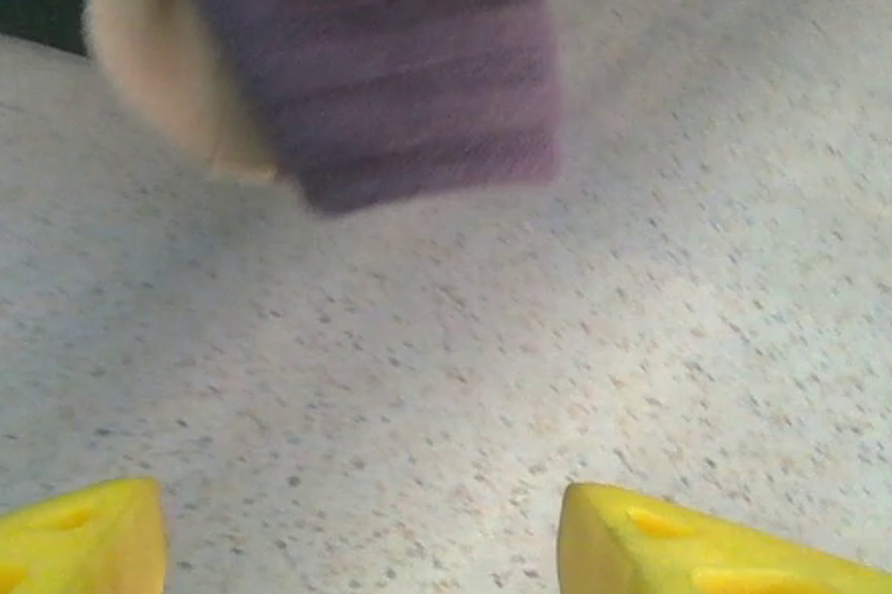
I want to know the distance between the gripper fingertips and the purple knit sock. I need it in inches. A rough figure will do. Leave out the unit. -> 3
